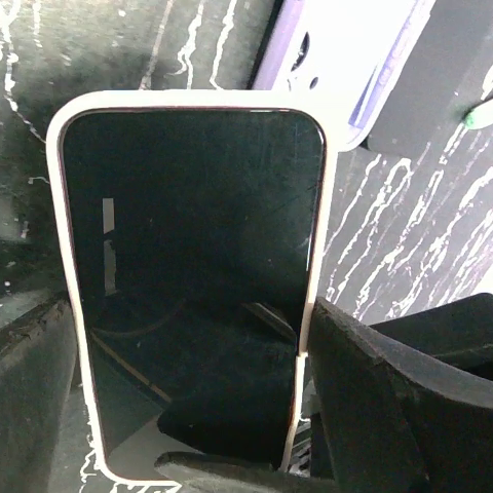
| the phone near (190, 169) span across | 7.3 centimeters |
